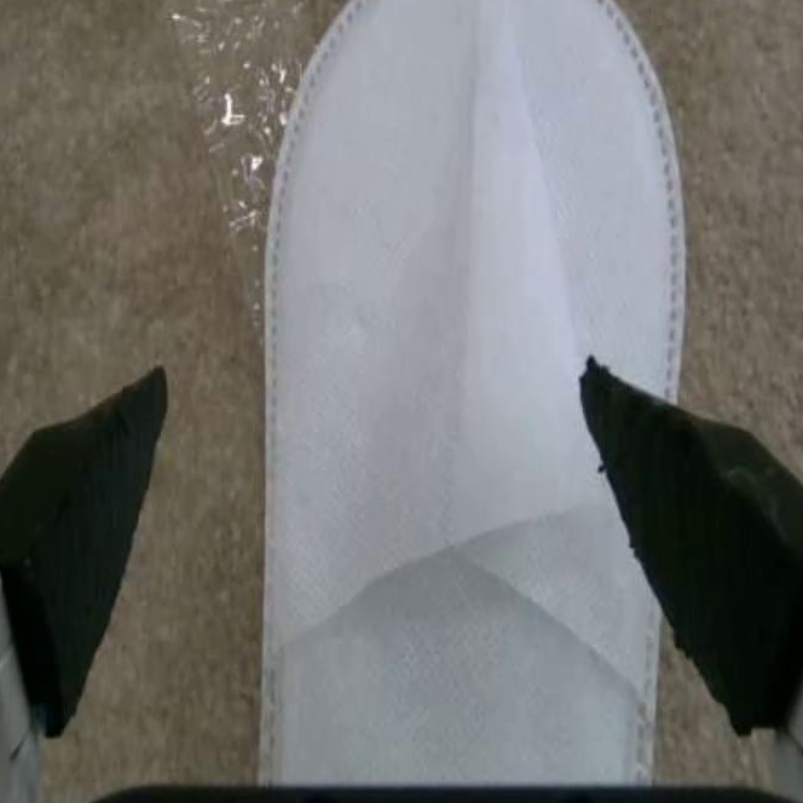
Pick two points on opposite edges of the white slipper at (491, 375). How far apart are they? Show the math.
Actual span ~ 11.1 cm
Opposite edges: (268, 373), (676, 378)
Span in pixels = sqrt((676 - 268)**2 + (378 - 373)**2) = 408 px
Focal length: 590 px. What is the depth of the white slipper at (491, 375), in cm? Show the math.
Depth = focal length * actual span / span in pixels = 590 * 11.1 / 408 = 16.1 cm
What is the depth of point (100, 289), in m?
0.189
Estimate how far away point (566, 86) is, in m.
0.169
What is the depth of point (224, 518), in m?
0.170
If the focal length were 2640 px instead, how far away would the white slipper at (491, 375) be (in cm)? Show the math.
Depth = focal length * actual span / span in pixels = 2640 * 11.1 / 408 = 71.8 cm
